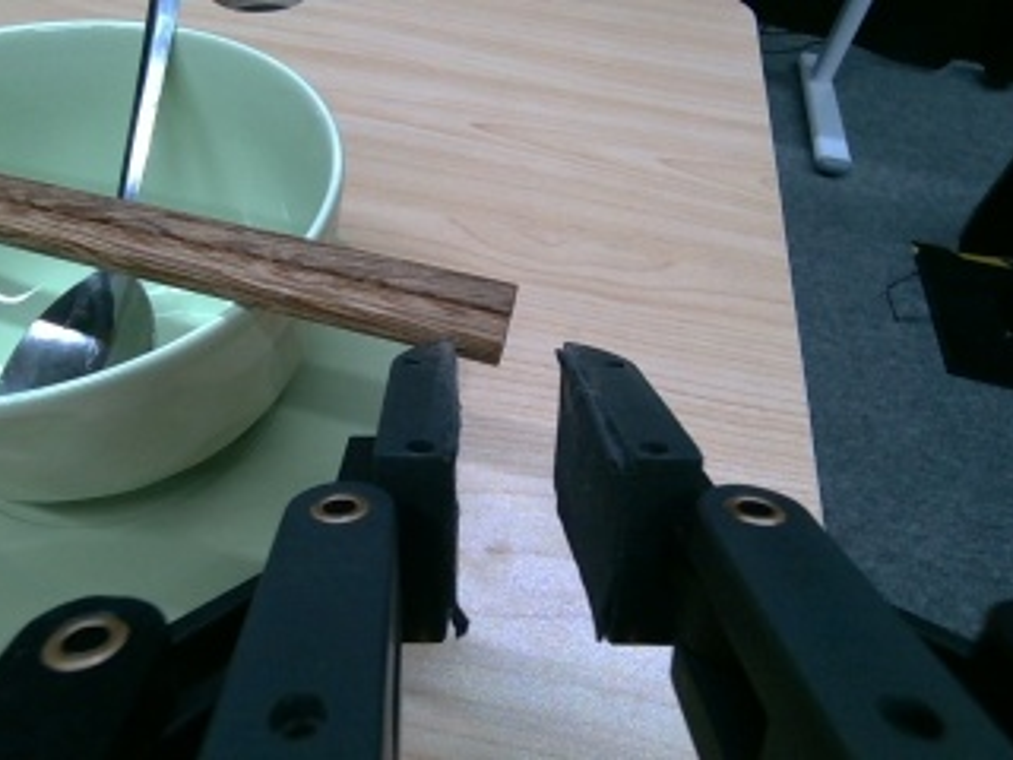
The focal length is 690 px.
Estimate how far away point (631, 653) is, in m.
0.150
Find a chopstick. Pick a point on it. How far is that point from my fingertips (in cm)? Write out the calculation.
Where the fingertips would meet: pixel (505, 419), depth ≈ 11.2 cm
Chopstick: pixel (409, 302), depth ≈ 9.3 cm
Ahead = object depth − fingertip depth = 9.3 − 11.2 = -1.9 cm
Right of the fingertips ≈ -1.4 cm
Down from the fingertips ≈ -1.7 cm
Distance = √(ahead² + right² + down²) = √((-1.9)² + (-1.4)² + (-1.7)²) = 2.9 cm
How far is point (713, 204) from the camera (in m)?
0.254
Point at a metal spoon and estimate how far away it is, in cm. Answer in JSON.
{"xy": [90, 330], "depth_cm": 15.8}
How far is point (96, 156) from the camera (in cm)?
18.6
